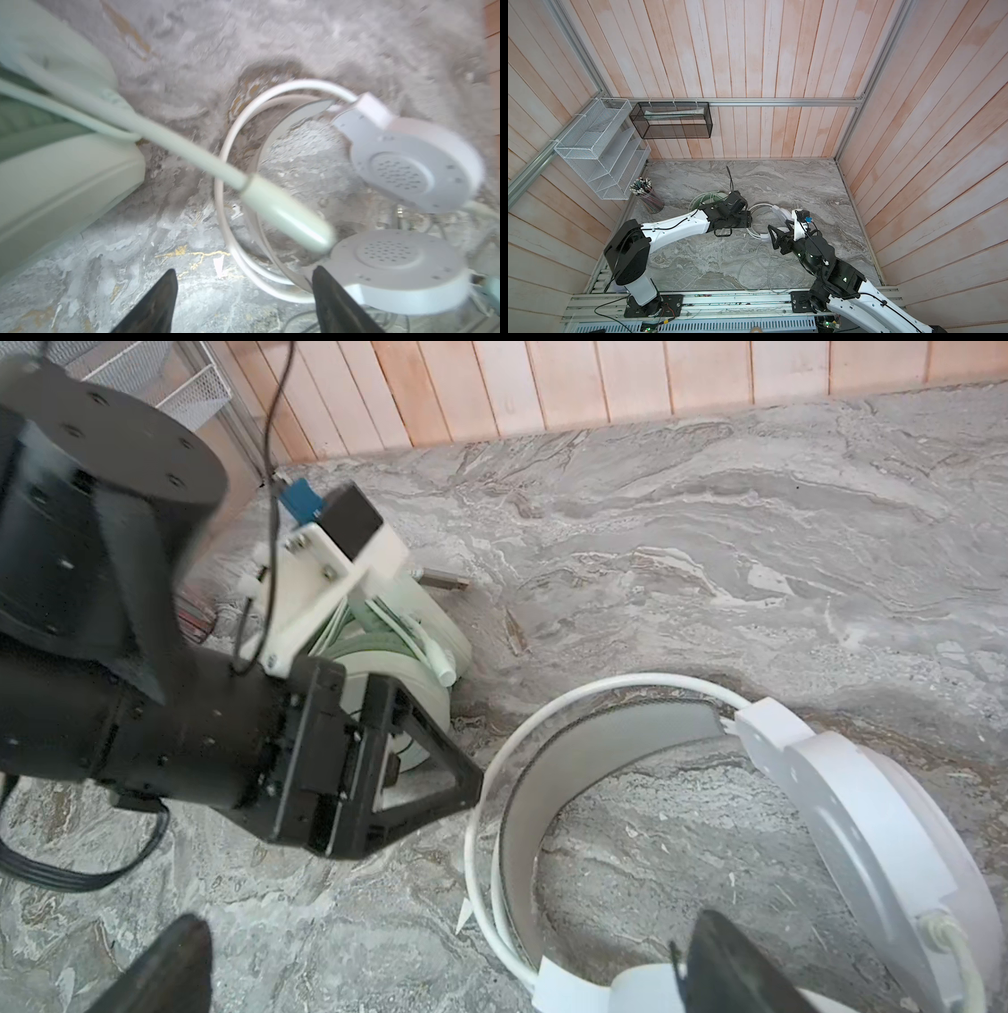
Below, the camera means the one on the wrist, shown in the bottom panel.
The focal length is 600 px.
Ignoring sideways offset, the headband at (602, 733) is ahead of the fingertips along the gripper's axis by 225mm.
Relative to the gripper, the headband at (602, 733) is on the right.
